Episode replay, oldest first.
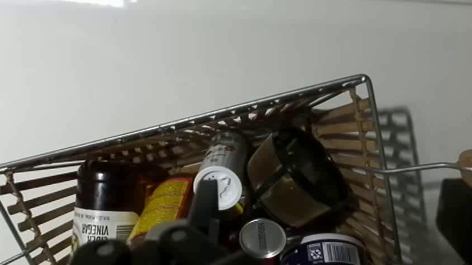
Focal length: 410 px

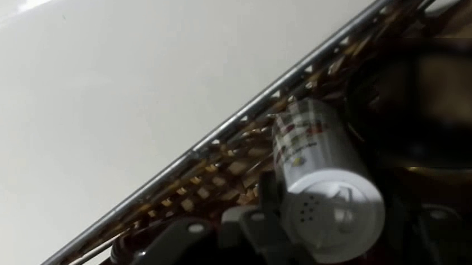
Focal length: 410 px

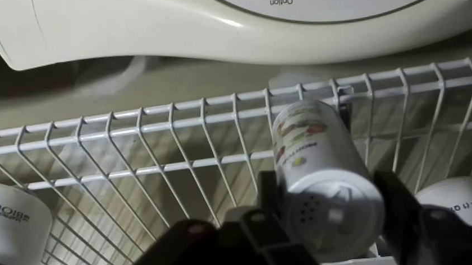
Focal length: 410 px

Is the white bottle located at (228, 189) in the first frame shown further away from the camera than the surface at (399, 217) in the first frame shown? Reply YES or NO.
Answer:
NO
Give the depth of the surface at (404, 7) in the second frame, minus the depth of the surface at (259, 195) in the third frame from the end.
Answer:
-182 mm
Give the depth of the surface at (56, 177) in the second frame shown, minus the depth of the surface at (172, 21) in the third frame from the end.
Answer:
-104 mm
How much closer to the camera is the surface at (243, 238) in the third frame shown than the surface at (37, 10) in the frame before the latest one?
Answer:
138 mm
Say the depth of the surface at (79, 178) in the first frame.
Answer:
About 403 mm
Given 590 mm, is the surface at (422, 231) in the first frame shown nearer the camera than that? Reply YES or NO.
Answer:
YES
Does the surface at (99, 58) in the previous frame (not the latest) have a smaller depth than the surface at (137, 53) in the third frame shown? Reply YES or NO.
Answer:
YES
